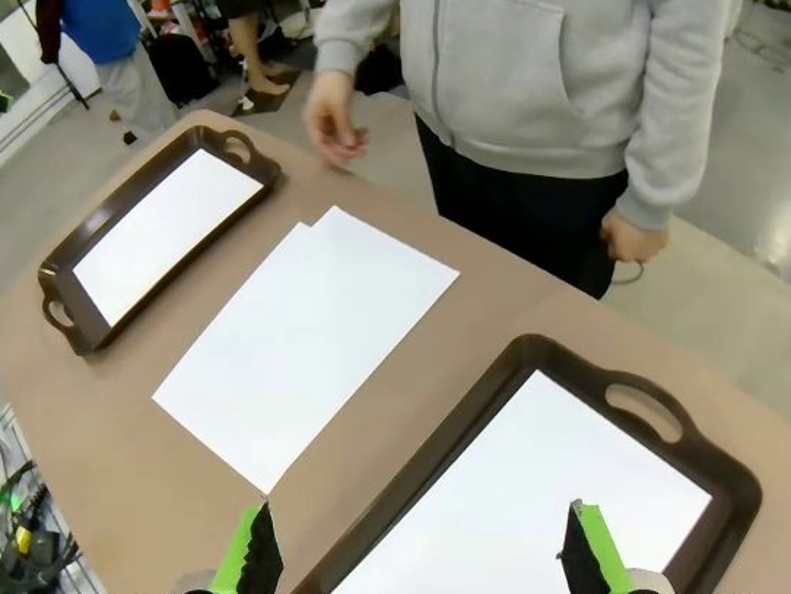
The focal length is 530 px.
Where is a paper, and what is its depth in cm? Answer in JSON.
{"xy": [339, 294], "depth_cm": 60.2}
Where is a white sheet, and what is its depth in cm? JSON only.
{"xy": [206, 189], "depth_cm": 73.6}
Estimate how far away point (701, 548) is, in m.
0.405
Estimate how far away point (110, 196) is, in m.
0.750
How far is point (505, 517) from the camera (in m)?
0.452
